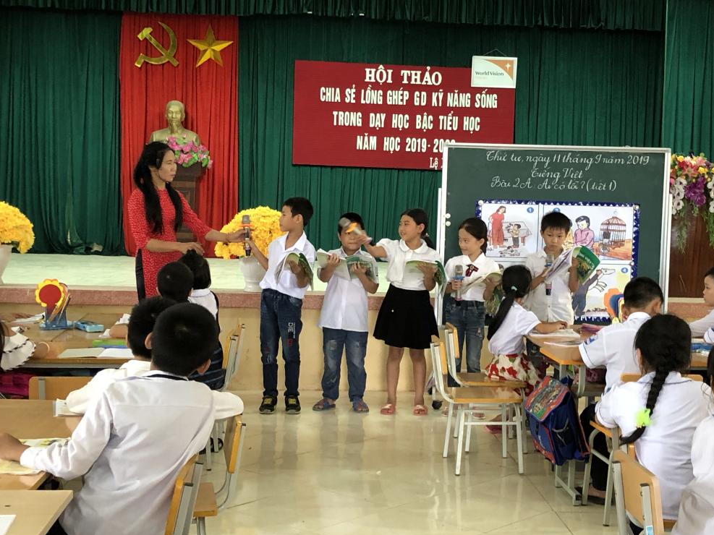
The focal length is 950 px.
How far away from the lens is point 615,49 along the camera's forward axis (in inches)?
465

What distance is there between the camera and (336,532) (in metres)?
3.68

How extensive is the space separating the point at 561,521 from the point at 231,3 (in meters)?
8.38

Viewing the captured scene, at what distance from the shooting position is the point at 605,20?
11.0 metres

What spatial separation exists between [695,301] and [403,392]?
225cm

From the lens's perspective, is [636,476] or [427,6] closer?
[636,476]

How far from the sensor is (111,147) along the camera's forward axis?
456 inches

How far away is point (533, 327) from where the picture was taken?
15.5 ft

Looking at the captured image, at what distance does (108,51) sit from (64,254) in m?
2.50

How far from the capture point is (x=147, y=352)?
9.47ft

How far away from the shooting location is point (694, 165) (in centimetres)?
756

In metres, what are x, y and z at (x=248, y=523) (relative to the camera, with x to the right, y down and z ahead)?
(-0.43, 1.02, 3.78)

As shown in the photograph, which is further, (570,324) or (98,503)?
(570,324)

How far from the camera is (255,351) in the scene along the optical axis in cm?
613

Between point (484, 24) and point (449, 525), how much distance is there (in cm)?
849

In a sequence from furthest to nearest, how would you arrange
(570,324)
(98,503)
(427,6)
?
(427,6), (570,324), (98,503)

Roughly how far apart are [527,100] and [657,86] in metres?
1.69

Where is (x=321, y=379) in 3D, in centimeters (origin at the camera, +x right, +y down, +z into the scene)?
(-23, 72, 605)

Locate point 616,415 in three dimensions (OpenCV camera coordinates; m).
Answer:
(0.89, 0.51, 3.23)

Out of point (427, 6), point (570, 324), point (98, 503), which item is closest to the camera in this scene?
point (98, 503)

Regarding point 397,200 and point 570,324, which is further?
point 397,200

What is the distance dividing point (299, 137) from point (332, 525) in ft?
27.4

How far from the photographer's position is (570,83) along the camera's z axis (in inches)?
466
